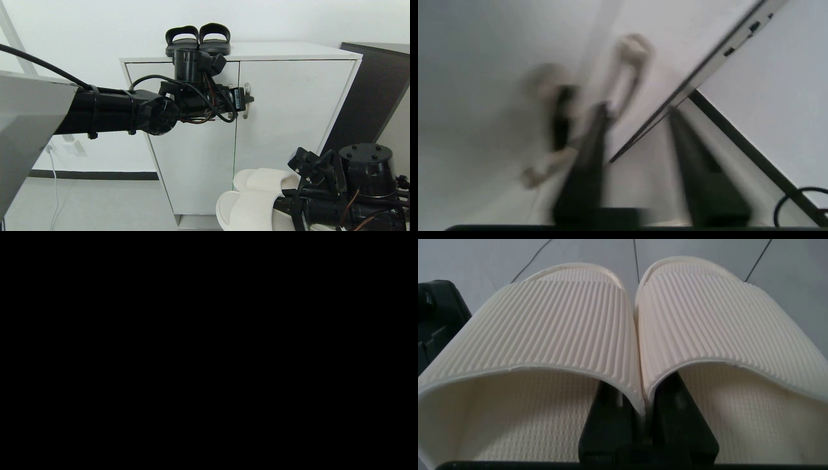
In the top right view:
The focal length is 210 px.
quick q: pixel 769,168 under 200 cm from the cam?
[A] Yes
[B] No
[A] Yes
